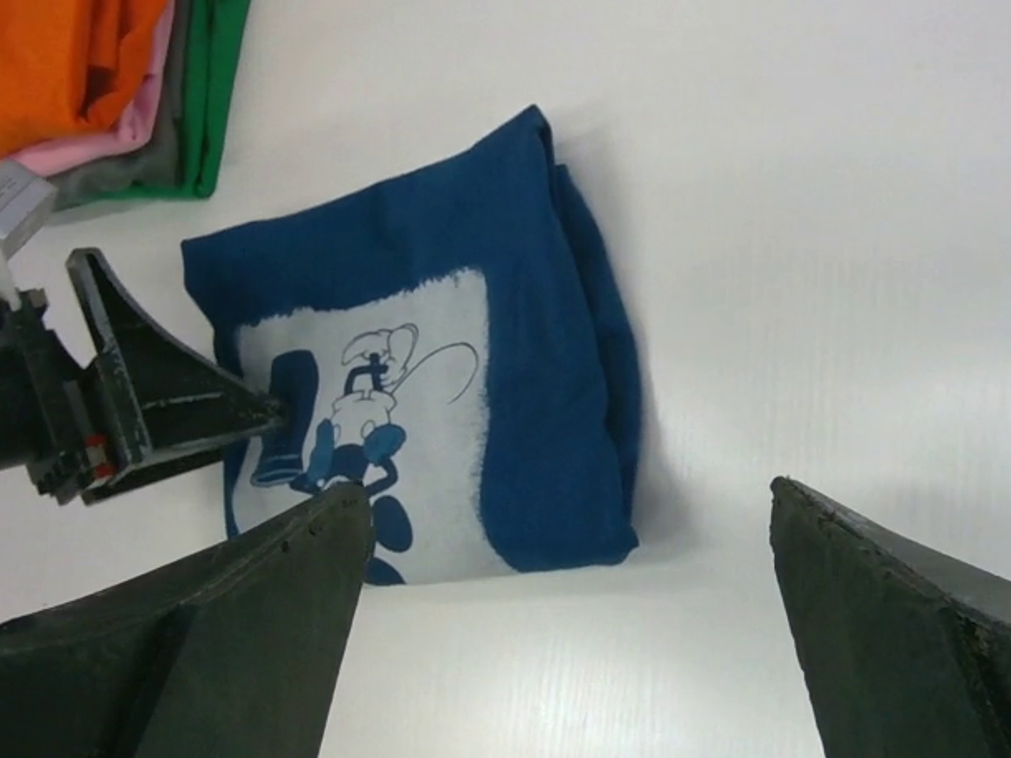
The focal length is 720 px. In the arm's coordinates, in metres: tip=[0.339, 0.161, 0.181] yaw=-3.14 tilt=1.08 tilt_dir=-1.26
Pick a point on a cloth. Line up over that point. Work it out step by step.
Cloth: at (409, 305)
Spot straight below the gripper: (770, 507)
Offset right in the image ≈ -0.167 m
Offset up in the image ≈ 0.099 m
Image right, in the arm's axes = (cos(yaw), sin(yaw)) = (cos(-3.14), sin(-3.14)) = (-1.000, -0.002)
Image up, in the arm's axes = (-sin(yaw), cos(yaw)) = (0.002, -1.000)
Move = offset right × image right + offset up × image up = -0.167 × (-1.000, -0.002) + 0.099 × (0.002, -1.000) = (0.167, -0.099) m
Goal = tip + move = (0.339, 0.161) + (0.167, -0.099) = (0.506, 0.062) m
Distance to move = √(0.167² + (-0.099)²) = 0.194 m
Lined up before the move (within 0.02 m)? 0.194 ≥ 0.02, so no
